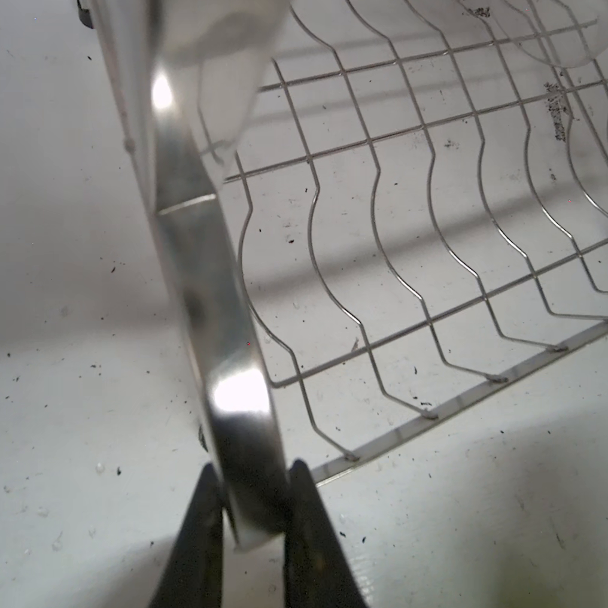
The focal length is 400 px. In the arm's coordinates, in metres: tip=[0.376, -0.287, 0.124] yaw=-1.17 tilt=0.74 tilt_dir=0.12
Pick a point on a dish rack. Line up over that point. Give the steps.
Dish rack: pixel (452, 188)
Spot straight below the gripper: (249, 481)
Gap right in the picture: about 0.158 m
Gap up in the picture: about 0.120 m
Picture right, in the arm's axes = (cos(yaw), sin(yaw)) = (cos(-1.17), sin(-1.17)) = (0.390, -0.921)
Picture up, in the arm's axes = (-sin(yaw), cos(yaw)) = (0.921, 0.390)
Move = gap right * picture right + gap up * picture up = 0.158 * (0.390, -0.921) + 0.120 * (0.921, 0.390) = (0.172, -0.099) m
New position = tip + move = (0.376, -0.287) + (0.172, -0.099) = (0.548, -0.386) m
Length of the move = sqrt(0.172^2 + (-0.099)^2) = 0.198 m
Already lined up (within 0.02 m)? 0.198 >= 0.02, so no
